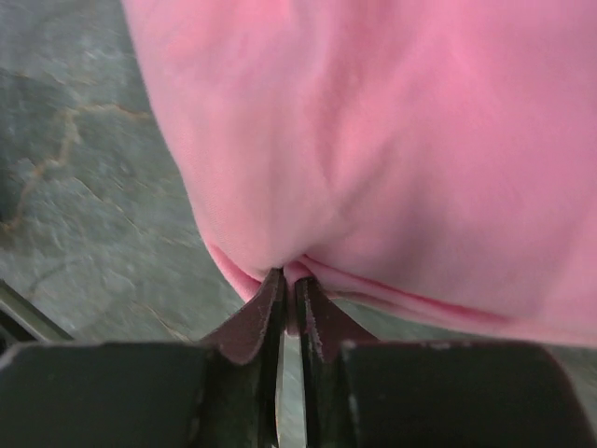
Camera-wise, the spot at (185, 243) or the spot at (573, 226), which is closer?
=> It looks like the spot at (573, 226) is nearer.
What's the camera's distance to the spot at (489, 229)? Round it.
=> Maybe 5 inches.
Need depth of the spot at (115, 20) from the camera. Round it.
=> 7 inches, roughly.
Check if the spot at (164, 290) is closer to camera than the spot at (243, 130).
=> No
Please estimate how far the spot at (489, 229) lies from the spot at (146, 232). Round it.
=> The distance is about 7 inches.
What's the distance to the spot at (146, 232) from the camera position? Round it.
=> About 8 inches.
